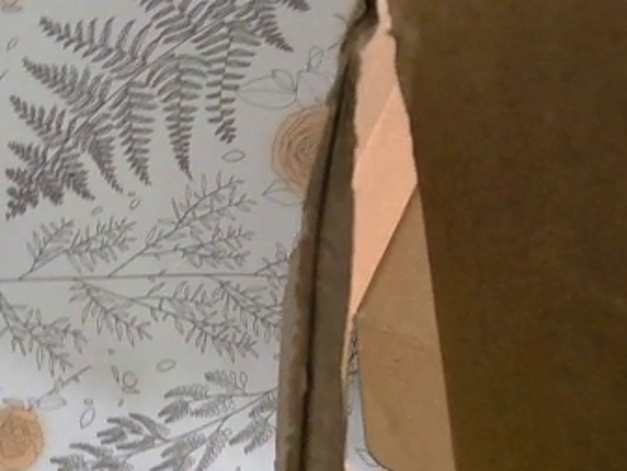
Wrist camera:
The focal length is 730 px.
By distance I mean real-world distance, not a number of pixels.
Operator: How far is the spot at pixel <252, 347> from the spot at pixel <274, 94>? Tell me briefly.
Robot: Estimated: 105 millimetres.
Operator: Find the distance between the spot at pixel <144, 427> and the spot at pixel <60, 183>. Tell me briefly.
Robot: Approximately 110 millimetres.
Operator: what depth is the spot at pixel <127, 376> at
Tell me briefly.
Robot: Roughly 295 millimetres.
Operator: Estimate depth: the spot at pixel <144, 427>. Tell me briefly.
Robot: 291 millimetres from the camera.
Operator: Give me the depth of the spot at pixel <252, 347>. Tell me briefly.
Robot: 291 millimetres, roughly.
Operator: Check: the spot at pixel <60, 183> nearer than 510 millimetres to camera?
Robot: yes
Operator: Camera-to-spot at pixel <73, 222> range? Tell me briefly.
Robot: Close to 306 millimetres.
